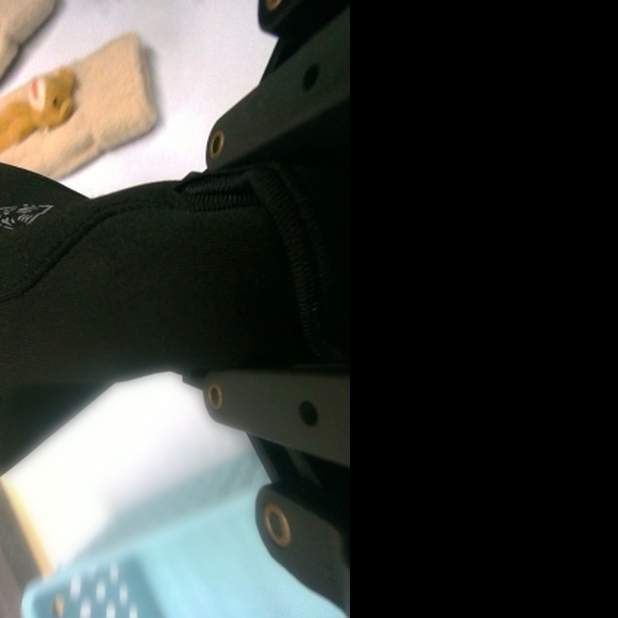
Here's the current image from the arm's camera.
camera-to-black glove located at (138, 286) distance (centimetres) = 7.1
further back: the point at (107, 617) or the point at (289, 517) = point at (107, 617)
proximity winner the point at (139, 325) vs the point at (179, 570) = point at (139, 325)
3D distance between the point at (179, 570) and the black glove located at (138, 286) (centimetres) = 25.7
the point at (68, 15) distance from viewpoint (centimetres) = 28.0
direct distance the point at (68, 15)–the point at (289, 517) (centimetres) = 39.1
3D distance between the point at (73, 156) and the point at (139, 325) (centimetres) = 24.5
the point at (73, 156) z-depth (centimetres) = 26.3
